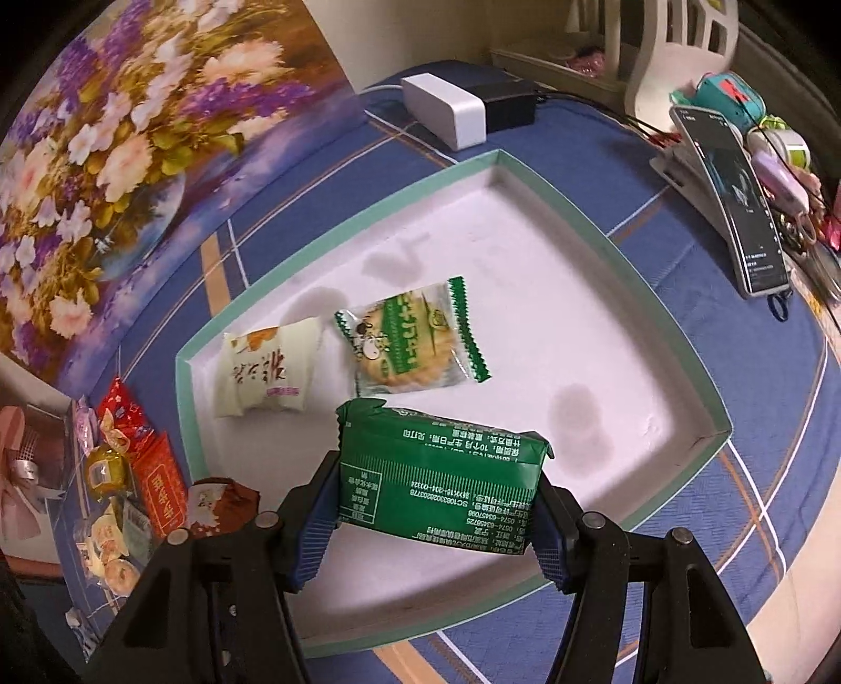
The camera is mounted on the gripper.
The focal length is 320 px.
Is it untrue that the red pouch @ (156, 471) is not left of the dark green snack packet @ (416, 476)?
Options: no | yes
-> yes
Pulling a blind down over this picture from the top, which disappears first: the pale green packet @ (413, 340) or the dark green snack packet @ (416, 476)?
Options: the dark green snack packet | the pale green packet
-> the pale green packet
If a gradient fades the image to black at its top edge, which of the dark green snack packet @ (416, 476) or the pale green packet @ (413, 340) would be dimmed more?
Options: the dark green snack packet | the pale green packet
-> the pale green packet
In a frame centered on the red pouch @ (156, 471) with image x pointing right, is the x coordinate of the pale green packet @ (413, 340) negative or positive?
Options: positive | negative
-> positive
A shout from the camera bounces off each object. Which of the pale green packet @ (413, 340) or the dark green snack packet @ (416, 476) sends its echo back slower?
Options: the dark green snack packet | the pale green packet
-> the pale green packet
